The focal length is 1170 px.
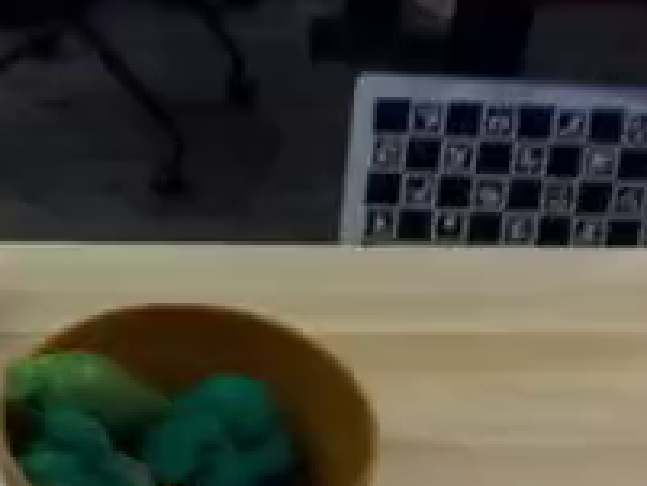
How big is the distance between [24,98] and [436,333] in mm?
2432

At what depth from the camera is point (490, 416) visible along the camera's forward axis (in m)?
0.60

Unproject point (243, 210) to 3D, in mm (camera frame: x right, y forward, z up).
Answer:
(-181, 2593, 71)

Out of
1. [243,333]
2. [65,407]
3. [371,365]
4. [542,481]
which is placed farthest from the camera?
[371,365]

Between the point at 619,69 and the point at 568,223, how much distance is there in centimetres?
178.8

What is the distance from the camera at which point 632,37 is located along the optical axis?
3697 mm

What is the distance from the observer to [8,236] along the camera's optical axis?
2.39 m

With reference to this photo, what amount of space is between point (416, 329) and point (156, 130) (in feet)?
7.45

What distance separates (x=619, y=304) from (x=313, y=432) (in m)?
0.29

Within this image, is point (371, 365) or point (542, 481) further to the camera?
point (371, 365)

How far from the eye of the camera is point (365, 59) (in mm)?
3306

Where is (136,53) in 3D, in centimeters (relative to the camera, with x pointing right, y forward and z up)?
(-51.8, 322.6, 52.4)

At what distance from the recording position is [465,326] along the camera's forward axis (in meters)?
0.67

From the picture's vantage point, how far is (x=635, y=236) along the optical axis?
183.2 cm

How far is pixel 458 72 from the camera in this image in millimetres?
1790

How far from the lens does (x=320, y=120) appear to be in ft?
9.86

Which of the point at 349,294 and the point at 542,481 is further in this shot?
the point at 349,294

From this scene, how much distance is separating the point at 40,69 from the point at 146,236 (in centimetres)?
84.2

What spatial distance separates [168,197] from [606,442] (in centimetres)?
207.3

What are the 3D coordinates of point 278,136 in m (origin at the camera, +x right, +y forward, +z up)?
(-0.116, 2.907, 0.260)

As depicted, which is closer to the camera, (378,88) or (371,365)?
(371,365)

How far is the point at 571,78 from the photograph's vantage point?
133.61 inches

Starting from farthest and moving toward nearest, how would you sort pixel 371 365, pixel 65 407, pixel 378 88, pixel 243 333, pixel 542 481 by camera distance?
pixel 378 88 > pixel 371 365 > pixel 542 481 > pixel 243 333 > pixel 65 407
